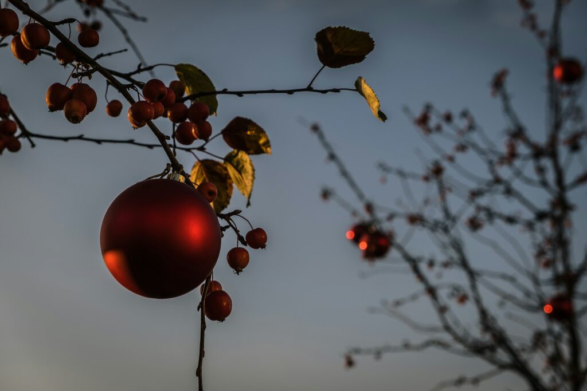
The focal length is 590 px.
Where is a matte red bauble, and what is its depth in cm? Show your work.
Position in the image: (160, 238)
Opposite edges: (102, 224), (218, 253)
Size in pixels = √((218 - 102)² + (253 - 224)²) = 120 px
Physical size ≈ 6.6 cm
Depth = focal length · physical size / size in pixels = 590 · 6.6 / 120 = 32.5 cm
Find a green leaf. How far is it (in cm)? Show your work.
Position in the image: (342, 46)
Opposite edges: (316, 47), (374, 45)
Size in pixels = √((374 - 316)² + (47 - 45)²) = 58 px
Physical size ≈ 3.9 cm
Depth = focal length · physical size / size in pixels = 590 · 3.9 / 58 = 39.7 cm
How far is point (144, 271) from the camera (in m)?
0.32
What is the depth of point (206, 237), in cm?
33.5
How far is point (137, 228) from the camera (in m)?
0.32
